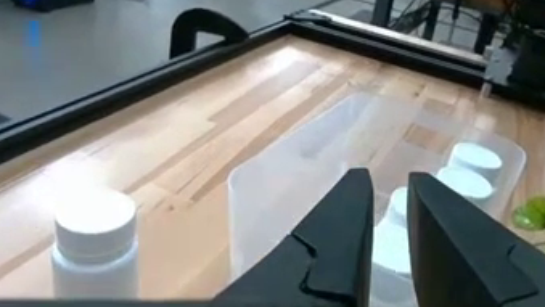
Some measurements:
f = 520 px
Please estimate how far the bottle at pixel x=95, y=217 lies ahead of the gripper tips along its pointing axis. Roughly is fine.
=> 5 in
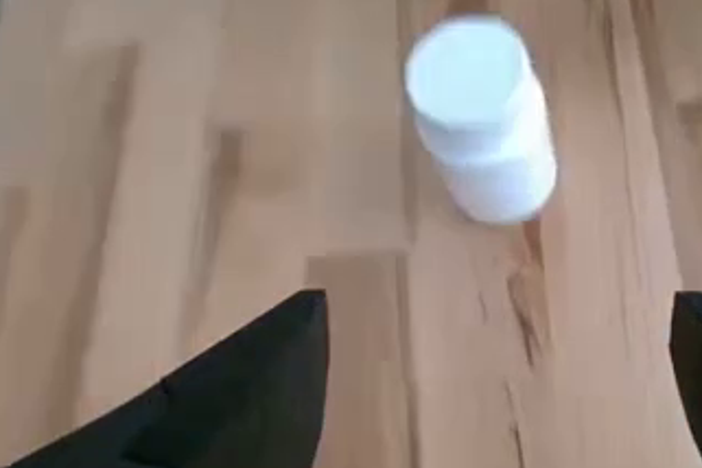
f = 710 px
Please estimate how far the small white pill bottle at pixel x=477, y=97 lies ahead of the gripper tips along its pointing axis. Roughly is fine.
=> 4 in
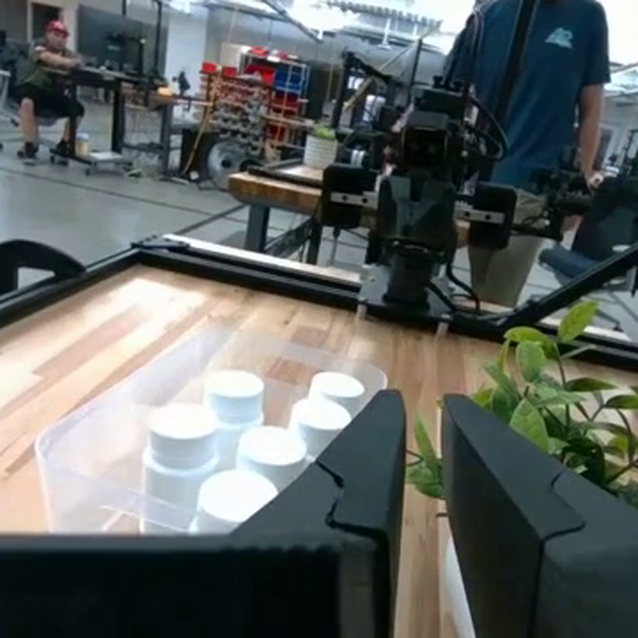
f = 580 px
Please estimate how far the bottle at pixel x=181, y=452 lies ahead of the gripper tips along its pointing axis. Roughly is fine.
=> 6 in
